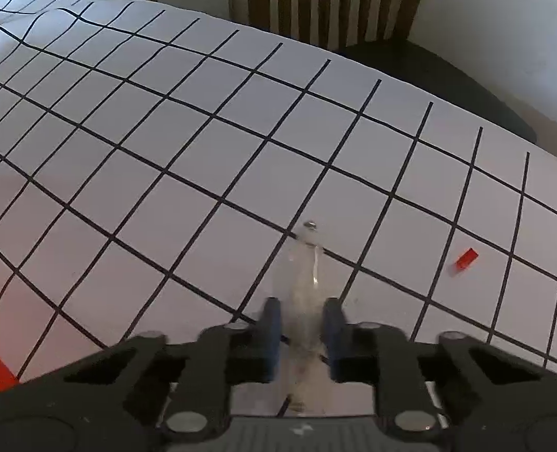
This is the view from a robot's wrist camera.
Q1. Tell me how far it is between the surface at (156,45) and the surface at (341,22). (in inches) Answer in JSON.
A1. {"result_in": 22.9}

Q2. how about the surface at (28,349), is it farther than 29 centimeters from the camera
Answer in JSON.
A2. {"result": false}

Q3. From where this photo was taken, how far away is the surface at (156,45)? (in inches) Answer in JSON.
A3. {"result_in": 10.3}

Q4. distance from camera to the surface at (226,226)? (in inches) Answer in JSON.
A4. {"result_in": 7.6}

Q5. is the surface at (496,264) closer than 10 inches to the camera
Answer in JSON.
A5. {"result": true}

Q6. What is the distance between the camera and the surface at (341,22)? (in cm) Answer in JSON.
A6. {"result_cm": 71.9}

